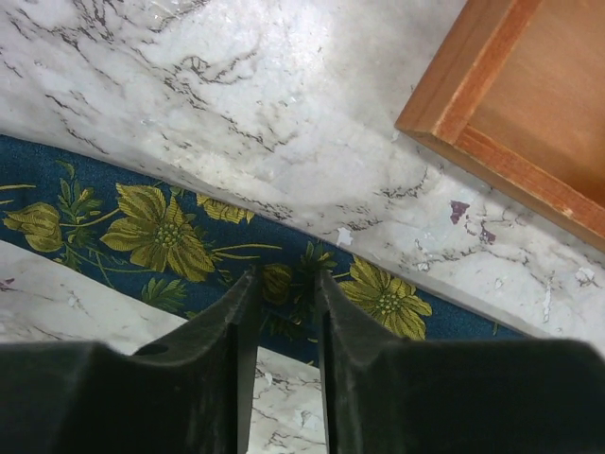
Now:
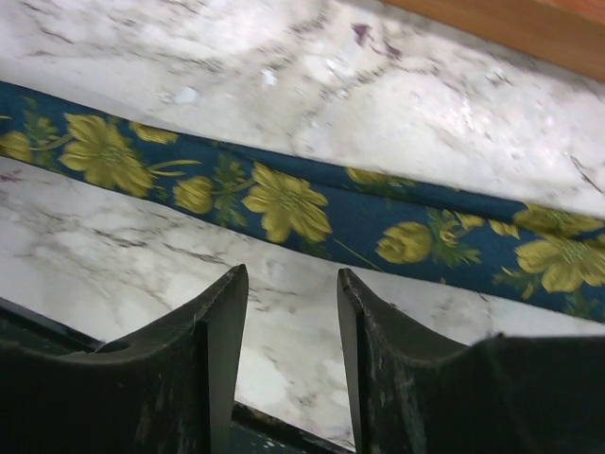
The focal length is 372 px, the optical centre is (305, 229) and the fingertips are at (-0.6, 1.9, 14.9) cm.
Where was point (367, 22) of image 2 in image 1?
[467, 201]
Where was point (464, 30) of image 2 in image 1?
[565, 229]
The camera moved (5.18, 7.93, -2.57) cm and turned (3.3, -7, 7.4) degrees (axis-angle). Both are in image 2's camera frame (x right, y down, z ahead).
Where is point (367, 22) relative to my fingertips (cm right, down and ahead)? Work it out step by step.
Match in image 1: (467, 201)
Lens distortion: small
With the camera's turn undone = (467, 201) rotated by (-3.3, 7, -7.4) degrees = (519, 196)
Parallax in y = 196 - 22 = 174 px
Pixels from centre = 196 - 229 = -33 px
Depth = (focal length * move down - pixels from centre * move ahead) / parallax = (372 * 7.93 - (-33) * (-2.57)) / 174 = (2949.96 - 84.81) / 174 = 2865.15 / 174 = 16.5 cm
Right of the camera = (x - centre x) * depth / focal length = (367 - 305) * 16.5 / 372 = 2.8 cm
Down from the camera = (y - centre y) * depth / focal length = (22 - 229) * 16.5 / 372 = -9.2 cm
From the fingertips = (right, down, depth) - fingertips = (2.8, -9.2, 16.5) - (-0.6, 1.9, 14.9) = (3.4, -11.1, 1.6) cm
Between the fingers? no
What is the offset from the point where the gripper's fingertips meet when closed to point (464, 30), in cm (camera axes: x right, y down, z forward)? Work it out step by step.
Match in image 1: (565, 229)
Lens distortion: small
With the camera's turn undone = (565, 229) rotated by (-3.3, 7, -7.4) degrees = (638, 211)
Parallax in y = 211 - 30 = 181 px
Pixels from centre = 211 - 229 = -18 px
Depth = (focal length * move down - pixels from centre * move ahead) / parallax = (372 * 7.93 - (-18) * (-2.57)) / 181 = (2949.96 - 46.26) / 181 = 2903.7 / 181 = 16.0 cm
Right of the camera: about 6.9 cm
Down from the camera: about -8.7 cm
From the fingertips = (right, down, depth) - fingertips = (6.9, -8.7, 16.0) - (-0.6, 1.9, 14.9) = (7.5, -10.6, 1.1) cm
Between the fingers? no
